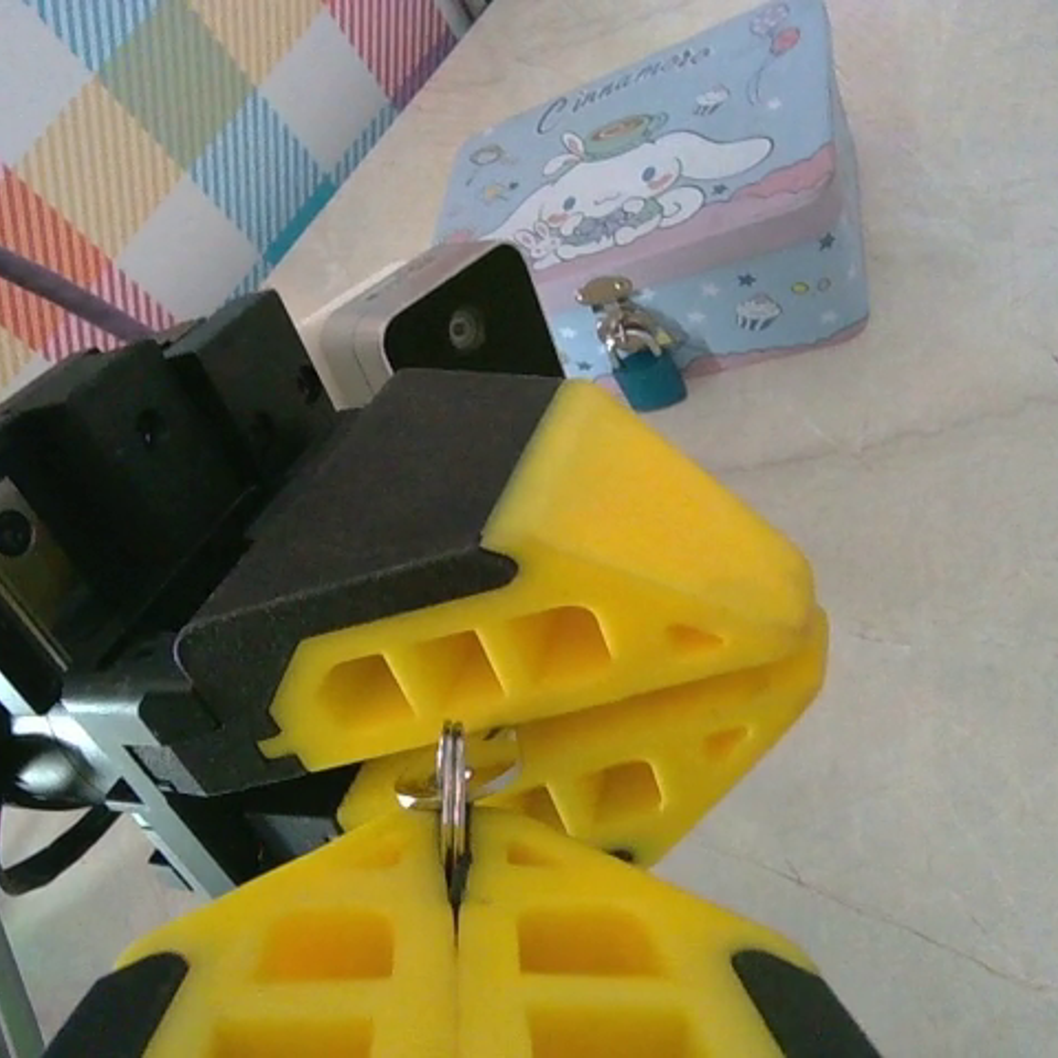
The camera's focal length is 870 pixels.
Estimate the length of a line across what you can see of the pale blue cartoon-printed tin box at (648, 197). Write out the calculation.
True size ≈ 14.0 cm
Opposite edges: (619, 71), (690, 374)
Size in the image = √((690 − 619)² + (374 − 71)²) = 311 px
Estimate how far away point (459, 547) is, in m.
0.089
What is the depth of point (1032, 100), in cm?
35.1
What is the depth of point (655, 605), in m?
0.091
